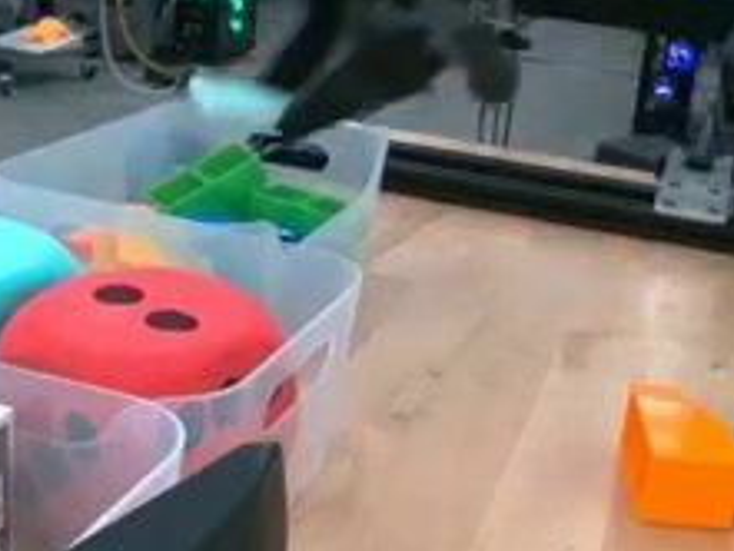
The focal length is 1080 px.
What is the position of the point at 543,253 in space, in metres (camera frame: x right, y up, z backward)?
(0.119, 0.014, -0.718)

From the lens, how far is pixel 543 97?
9.727ft

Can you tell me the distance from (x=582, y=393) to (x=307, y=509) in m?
0.173

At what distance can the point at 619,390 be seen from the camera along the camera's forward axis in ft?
1.785

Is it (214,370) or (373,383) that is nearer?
(214,370)

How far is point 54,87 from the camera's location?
3635mm

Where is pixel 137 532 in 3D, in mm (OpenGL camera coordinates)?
(-17, -20, -84)

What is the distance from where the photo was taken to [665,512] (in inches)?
17.01

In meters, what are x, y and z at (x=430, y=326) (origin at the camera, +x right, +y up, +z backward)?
(0.036, -0.029, -0.597)

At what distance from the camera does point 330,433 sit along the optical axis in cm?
46.3

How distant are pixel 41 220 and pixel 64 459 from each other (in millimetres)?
165

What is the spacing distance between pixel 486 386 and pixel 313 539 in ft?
0.511

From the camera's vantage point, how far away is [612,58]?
3455 mm

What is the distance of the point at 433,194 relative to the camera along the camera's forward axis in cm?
80.4

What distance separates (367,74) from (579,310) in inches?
8.22

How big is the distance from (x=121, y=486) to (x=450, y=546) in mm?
135

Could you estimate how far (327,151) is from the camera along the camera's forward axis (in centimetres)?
58.9

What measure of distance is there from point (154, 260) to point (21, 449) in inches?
5.39

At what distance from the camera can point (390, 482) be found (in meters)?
0.453
